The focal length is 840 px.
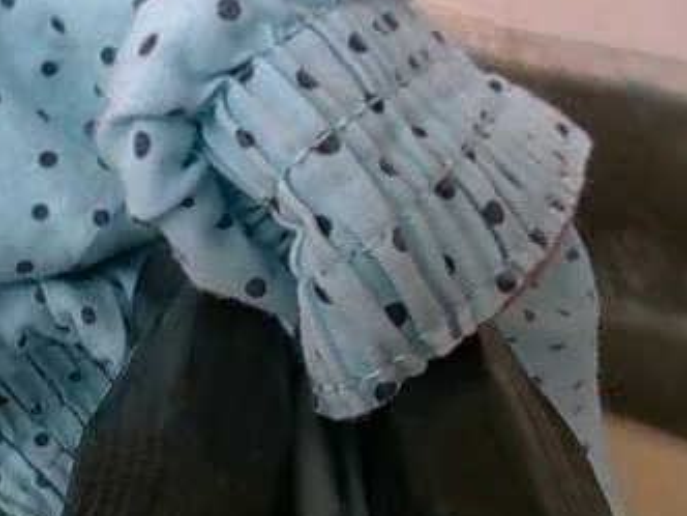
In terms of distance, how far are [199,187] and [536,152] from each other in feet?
0.104

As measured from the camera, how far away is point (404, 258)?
65 millimetres

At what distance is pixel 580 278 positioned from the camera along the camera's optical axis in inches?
4.33

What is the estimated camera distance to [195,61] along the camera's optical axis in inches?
2.51

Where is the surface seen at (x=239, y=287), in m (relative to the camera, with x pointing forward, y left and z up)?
(0.068, 0.009, -0.002)

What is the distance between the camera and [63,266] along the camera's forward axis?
8.6cm

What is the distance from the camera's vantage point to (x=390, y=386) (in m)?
0.066

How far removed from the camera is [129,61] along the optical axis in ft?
0.216

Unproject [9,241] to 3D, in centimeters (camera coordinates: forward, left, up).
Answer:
(8.3, 3.4, 0.2)

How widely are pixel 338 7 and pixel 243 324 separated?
0.092ft

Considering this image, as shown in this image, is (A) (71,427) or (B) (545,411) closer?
(B) (545,411)

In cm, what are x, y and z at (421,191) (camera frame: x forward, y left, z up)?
(6.8, -0.6, 0.5)

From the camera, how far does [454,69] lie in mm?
79

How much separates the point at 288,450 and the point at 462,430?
0.042 feet

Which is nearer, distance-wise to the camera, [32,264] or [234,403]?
[234,403]

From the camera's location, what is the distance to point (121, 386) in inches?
2.55

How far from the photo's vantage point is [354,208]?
0.210ft
